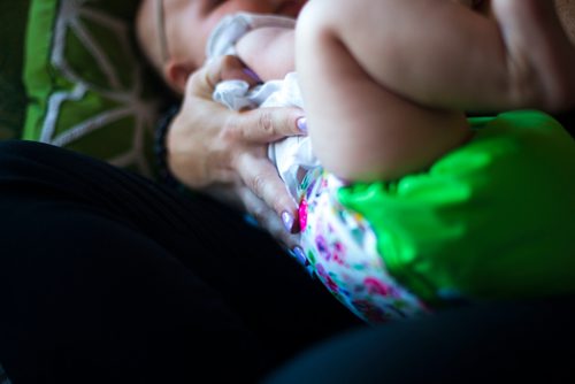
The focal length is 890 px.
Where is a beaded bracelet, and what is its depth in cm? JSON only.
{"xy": [163, 148], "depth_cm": 75.9}
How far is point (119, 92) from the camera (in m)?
0.78
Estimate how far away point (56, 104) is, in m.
0.75
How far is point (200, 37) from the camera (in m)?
0.76
